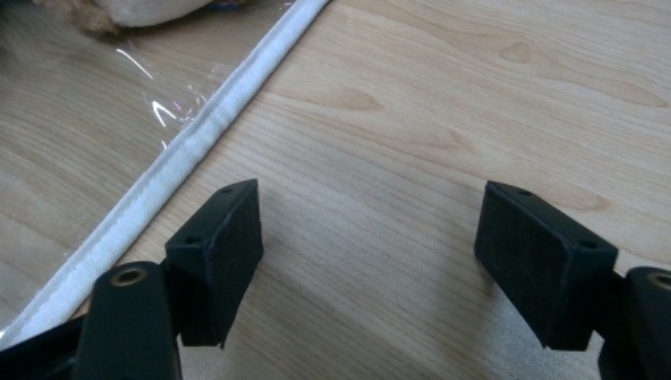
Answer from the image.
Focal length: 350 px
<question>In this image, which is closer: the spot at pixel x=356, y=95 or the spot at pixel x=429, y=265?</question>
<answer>the spot at pixel x=429, y=265</answer>
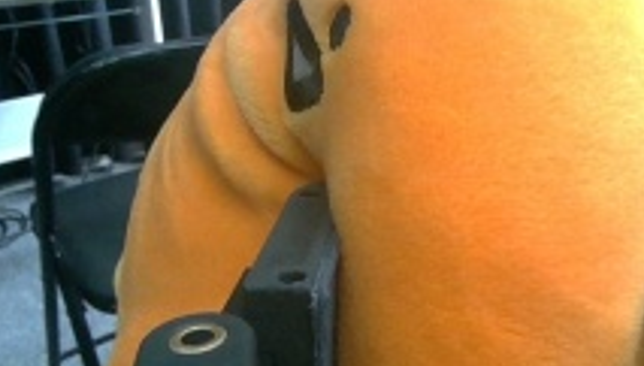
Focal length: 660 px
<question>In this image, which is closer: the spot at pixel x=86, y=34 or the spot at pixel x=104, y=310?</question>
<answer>the spot at pixel x=104, y=310</answer>
